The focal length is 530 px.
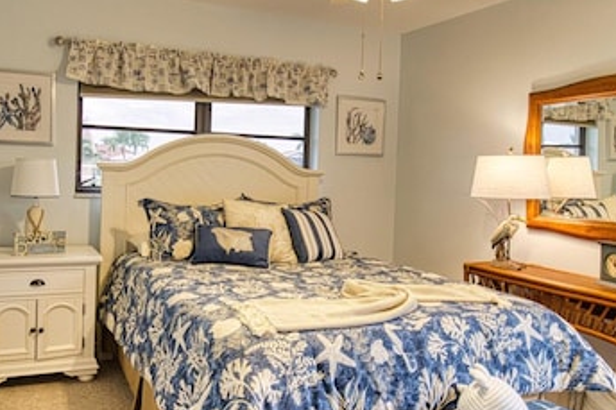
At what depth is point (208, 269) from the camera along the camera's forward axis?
286 centimetres

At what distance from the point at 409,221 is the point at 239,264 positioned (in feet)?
6.77

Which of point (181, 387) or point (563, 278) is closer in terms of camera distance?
point (181, 387)

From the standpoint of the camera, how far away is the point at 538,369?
2293 mm

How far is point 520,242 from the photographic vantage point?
3867 mm

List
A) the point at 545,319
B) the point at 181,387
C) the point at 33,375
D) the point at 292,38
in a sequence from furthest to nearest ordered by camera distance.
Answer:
1. the point at 292,38
2. the point at 33,375
3. the point at 545,319
4. the point at 181,387

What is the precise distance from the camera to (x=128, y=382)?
3.01 metres

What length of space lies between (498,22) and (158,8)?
2386 millimetres

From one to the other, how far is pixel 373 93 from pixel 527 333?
2777 mm

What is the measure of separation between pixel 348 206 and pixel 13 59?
9.26 feet

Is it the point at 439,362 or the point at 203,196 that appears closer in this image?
the point at 439,362

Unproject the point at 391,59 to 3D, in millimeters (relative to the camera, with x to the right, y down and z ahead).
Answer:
(683, -1266, 4751)

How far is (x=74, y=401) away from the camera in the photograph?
2763 mm

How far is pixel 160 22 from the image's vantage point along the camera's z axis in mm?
3582

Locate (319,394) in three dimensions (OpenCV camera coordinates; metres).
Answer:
(0.02, 0.60, 1.76)

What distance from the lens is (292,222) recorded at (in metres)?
3.41

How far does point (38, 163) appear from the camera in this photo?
9.60 feet

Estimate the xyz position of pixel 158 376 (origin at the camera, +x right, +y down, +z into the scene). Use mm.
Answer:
(-624, 708, 2144)

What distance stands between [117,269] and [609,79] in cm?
307

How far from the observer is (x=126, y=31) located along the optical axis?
3461 millimetres

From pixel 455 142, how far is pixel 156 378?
300 centimetres

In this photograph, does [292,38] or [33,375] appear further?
[292,38]

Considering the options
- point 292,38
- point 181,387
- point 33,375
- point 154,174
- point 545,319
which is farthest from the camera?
point 292,38
